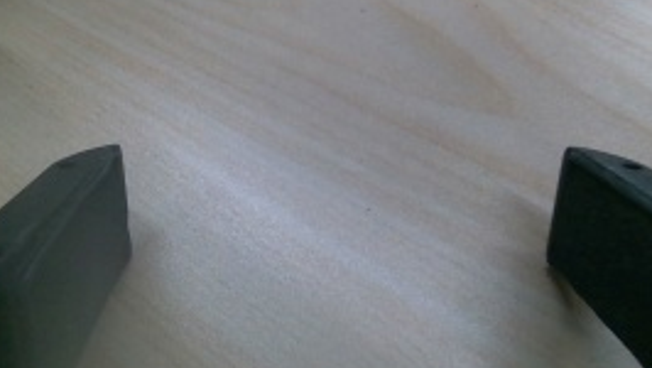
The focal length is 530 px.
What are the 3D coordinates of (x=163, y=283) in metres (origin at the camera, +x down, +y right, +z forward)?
(0.019, -0.031, 0.100)

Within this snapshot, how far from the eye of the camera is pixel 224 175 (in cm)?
11.0

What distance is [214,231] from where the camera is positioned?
0.343ft

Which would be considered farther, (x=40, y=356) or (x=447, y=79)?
(x=447, y=79)

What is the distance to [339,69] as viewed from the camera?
0.400ft

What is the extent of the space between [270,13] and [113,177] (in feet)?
0.212

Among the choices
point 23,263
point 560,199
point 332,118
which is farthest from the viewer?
point 332,118

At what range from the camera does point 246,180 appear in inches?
4.30

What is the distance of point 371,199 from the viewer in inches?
4.30

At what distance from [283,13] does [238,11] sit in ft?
0.036

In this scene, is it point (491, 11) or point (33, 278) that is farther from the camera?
point (491, 11)

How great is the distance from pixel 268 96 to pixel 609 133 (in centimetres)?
7.5

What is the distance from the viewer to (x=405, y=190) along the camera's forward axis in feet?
0.363

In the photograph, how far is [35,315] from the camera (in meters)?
0.061

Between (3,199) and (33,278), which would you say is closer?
(33,278)

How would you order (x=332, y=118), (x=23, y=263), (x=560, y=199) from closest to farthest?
(x=23, y=263)
(x=560, y=199)
(x=332, y=118)

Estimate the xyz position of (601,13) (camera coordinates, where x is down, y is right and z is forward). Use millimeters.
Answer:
(-42, 68, 133)

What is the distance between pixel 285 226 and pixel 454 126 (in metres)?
0.043

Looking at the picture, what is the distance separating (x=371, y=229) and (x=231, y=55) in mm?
52

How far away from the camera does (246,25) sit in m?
0.126

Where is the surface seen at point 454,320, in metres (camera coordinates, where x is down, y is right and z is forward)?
(0.025, 0.023, 0.100)

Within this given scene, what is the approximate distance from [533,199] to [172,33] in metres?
0.089

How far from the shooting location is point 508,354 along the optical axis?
99 millimetres
